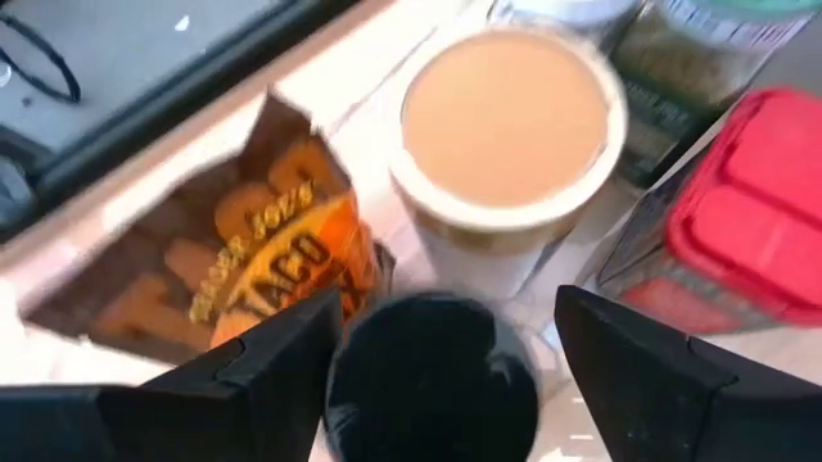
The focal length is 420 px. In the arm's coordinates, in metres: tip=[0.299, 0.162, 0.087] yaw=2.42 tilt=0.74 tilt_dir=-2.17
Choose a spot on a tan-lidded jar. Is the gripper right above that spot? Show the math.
Tan-lidded jar: at (507, 128)
Where the gripper would land: (452, 307)
Error right in the image ~ 0.015 m
Error up in the image ~ 0.039 m
Image right, in the arm's axes = (cos(yaw), sin(yaw)) = (cos(2.42), sin(2.42)) = (-0.751, 0.661)
Image up, in the arm's axes = (-sin(yaw), cos(yaw)) = (-0.661, -0.751)
Move = error right * image right + error up * image up = 0.015 * (-0.751, 0.661) + 0.039 * (-0.661, -0.751) = (-0.037, -0.019) m
New position = tip + move = (0.299, 0.162) + (-0.037, -0.019) = (0.262, 0.143) m
Distance to move = sqrt((-0.037)**2 + (-0.019)**2) = 0.042 m
Lined up (within 0.02 m)? 0.042 >= 0.02, so no
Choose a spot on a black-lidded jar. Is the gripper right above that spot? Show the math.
Black-lidded jar: at (430, 377)
Where the gripper would land: (452, 307)
Error right in the image ~ -0.005 m
Error up in the image ~ -0.019 m
Image right, in the arm's axes = (cos(yaw), sin(yaw)) = (cos(2.42), sin(2.42)) = (-0.751, 0.661)
Image up, in the arm's axes = (-sin(yaw), cos(yaw)) = (-0.661, -0.751)
Move = error right * image right + error up * image up = -0.005 * (-0.751, 0.661) + (-0.019) * (-0.661, -0.751) = (0.016, 0.011) m
New position = tip + move = (0.299, 0.162) + (0.016, 0.011) = (0.315, 0.173) m
Distance to move = sqrt(0.016**2 + 0.011**2) = 0.019 m
Lined up (within 0.02 m)? 0.019 < 0.02, so yes
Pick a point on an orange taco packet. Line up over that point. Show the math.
Orange taco packet: at (245, 262)
Where the gripper would land: (452, 307)
Error right in the image ~ -0.059 m
Error up in the image ~ 0.014 m
Image right, in the arm's axes = (cos(yaw), sin(yaw)) = (cos(2.42), sin(2.42)) = (-0.751, 0.661)
Image up, in the arm's axes = (-sin(yaw), cos(yaw)) = (-0.661, -0.751)
Move = error right * image right + error up * image up = -0.059 * (-0.751, 0.661) + 0.014 * (-0.661, -0.751) = (0.035, -0.050) m
New position = tip + move = (0.299, 0.162) + (0.035, -0.050) = (0.334, 0.112) m
Distance to move = sqrt(0.035**2 + (-0.050)**2) = 0.061 m
Already lined up (within 0.02 m)? 0.061 >= 0.02, so no
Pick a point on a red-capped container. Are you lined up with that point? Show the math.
Red-capped container: at (739, 218)
Where the gripper would land: (452, 307)
Error right in the image ~ 0.080 m
Error up in the image ~ 0.024 m
Image right, in the arm's axes = (cos(yaw), sin(yaw)) = (cos(2.42), sin(2.42)) = (-0.751, 0.661)
Image up, in the arm's axes = (-sin(yaw), cos(yaw)) = (-0.661, -0.751)
Move = error right * image right + error up * image up = 0.080 * (-0.751, 0.661) + 0.024 * (-0.661, -0.751) = (-0.076, 0.035) m
New position = tip + move = (0.299, 0.162) + (-0.076, 0.035) = (0.223, 0.197) m
Distance to move = sqrt((-0.076)**2 + 0.035**2) = 0.084 m
Lined up (within 0.02 m)? 0.084 >= 0.02, so no
